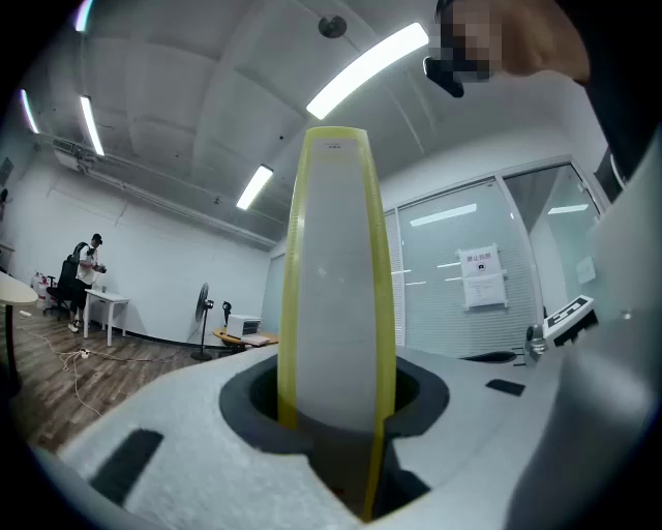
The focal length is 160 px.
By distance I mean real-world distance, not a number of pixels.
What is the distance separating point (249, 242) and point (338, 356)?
3.948 m

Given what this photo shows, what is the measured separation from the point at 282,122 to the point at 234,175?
4.802ft

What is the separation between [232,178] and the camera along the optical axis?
2.586 m

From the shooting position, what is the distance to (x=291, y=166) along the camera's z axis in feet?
8.240

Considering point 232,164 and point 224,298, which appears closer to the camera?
point 232,164

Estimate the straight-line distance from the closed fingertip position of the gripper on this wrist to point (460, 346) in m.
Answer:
1.388

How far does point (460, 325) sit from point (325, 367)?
1406 millimetres

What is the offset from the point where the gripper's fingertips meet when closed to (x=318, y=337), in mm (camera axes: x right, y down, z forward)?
(-15, -14, -32)

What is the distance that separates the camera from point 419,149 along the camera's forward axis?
166.3cm

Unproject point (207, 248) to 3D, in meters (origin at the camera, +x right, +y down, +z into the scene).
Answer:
(-2.545, -0.311, 2.687)

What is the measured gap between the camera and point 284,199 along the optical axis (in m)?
3.278

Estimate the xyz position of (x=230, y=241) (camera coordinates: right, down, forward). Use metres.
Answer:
(-2.264, -0.500, 3.095)

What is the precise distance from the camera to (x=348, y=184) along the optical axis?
10.3cm

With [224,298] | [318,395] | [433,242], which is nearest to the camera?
[318,395]

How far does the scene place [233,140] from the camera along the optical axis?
6.187 ft

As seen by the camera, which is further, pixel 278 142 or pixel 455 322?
pixel 278 142

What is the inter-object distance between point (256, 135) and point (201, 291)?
103.40 inches

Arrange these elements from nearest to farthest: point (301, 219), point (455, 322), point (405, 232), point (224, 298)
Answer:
1. point (301, 219)
2. point (455, 322)
3. point (405, 232)
4. point (224, 298)

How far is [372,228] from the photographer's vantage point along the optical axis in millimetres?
95

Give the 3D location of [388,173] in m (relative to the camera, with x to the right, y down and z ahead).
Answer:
(0.782, -1.264, 1.924)

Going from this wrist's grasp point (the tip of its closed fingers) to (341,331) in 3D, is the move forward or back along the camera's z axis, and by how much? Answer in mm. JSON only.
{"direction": "back", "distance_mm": 32}

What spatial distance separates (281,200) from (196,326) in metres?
3.122

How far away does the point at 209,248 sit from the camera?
272.0 centimetres

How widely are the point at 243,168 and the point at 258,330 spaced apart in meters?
2.816

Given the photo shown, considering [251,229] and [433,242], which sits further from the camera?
[251,229]

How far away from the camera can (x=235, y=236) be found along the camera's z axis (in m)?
3.213

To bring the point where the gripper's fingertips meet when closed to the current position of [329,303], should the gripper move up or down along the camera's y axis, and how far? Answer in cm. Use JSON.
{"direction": "up", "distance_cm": 3.2}
